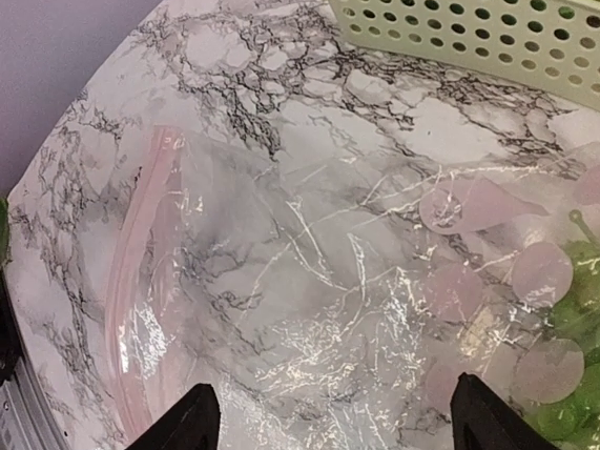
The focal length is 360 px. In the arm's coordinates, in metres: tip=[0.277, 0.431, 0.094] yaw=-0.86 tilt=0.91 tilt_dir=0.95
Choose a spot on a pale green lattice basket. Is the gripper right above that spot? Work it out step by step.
Pale green lattice basket: pixel (550, 40)
Going straight down, the gripper lands at: (382, 384)
Error right in the image ≈ 0.114 m
Error up in the image ≈ 0.157 m
Image right, in the arm's axes = (cos(yaw), sin(yaw)) = (cos(-0.86), sin(-0.86)) = (0.652, -0.758)
Image up, in the arm's axes = (-sin(yaw), cos(yaw)) = (0.758, 0.652)
Move = error right · image right + error up · image up = 0.114 · (0.652, -0.758) + 0.157 · (0.758, 0.652) = (0.193, 0.016) m
Goal = tip + move = (0.277, 0.431) + (0.193, 0.016) = (0.470, 0.447) m
Length of the move = √(0.193² + 0.016²) = 0.194 m
Lined up (within 0.02 m)? 0.194 ≥ 0.02, so no
